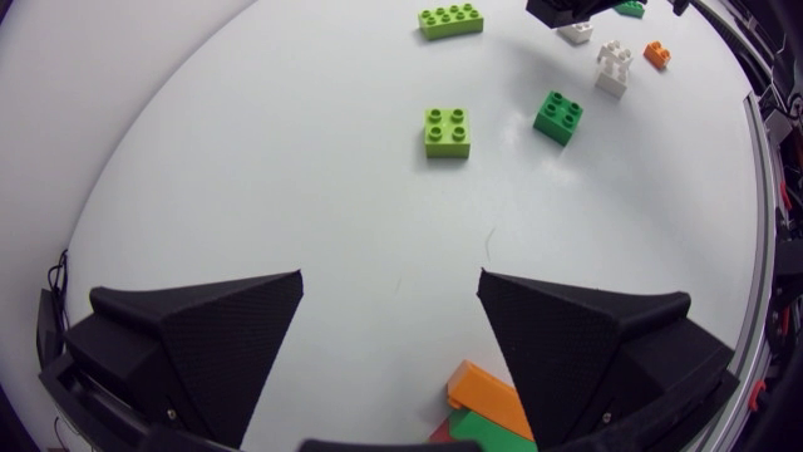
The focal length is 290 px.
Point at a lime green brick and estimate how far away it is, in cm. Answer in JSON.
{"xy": [447, 139], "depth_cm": 18.7}
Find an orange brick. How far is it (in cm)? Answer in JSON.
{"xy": [478, 391], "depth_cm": 11.8}
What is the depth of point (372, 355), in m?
0.16
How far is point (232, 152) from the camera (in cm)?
24.9
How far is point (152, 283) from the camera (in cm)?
21.3
